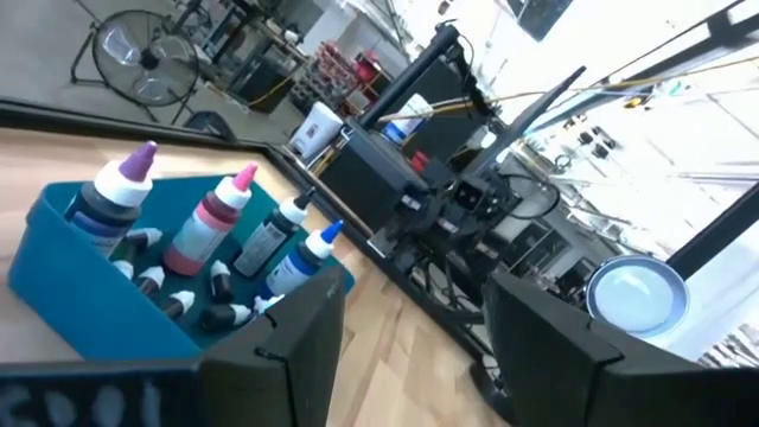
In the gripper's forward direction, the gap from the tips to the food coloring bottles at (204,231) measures 0.218 m.
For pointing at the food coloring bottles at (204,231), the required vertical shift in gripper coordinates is down.
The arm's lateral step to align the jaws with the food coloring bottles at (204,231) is 0.170 m to the left.
